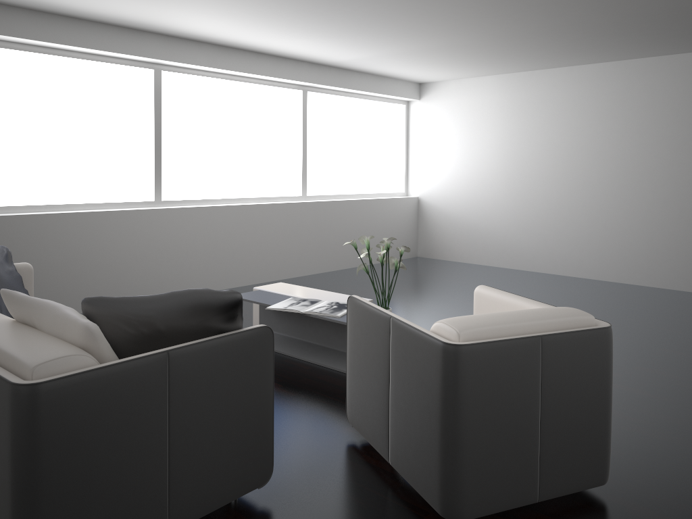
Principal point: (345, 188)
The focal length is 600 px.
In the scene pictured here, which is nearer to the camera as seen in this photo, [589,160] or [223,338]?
[223,338]

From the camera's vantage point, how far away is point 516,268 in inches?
298

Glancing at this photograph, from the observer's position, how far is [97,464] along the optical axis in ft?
5.71

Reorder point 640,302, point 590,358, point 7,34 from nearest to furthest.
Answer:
point 590,358, point 7,34, point 640,302

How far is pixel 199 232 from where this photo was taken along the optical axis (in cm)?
593

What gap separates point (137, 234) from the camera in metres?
5.45

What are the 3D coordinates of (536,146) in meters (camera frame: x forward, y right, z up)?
(7.37, 2.36, 0.51)

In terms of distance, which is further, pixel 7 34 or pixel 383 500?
pixel 7 34

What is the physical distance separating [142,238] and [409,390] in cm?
388

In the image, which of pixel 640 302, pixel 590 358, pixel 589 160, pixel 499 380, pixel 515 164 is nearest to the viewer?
pixel 499 380

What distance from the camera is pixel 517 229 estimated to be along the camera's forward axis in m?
7.56

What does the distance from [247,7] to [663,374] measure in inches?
151

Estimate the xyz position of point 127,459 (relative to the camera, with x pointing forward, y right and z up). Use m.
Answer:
(1.81, -0.67, -0.83)

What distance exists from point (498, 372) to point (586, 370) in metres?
0.40

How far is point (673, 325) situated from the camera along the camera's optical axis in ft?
16.0

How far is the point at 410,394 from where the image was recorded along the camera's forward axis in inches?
88.0

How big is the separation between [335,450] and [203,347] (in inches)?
38.8

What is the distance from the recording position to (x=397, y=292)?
6.06 meters

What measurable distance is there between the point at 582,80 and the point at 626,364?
4040 mm

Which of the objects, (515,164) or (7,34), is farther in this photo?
(515,164)

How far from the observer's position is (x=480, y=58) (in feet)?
21.7

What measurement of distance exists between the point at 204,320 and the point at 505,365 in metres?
1.07

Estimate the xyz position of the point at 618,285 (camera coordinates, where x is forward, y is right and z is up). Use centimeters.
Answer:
(656, 300, -107)
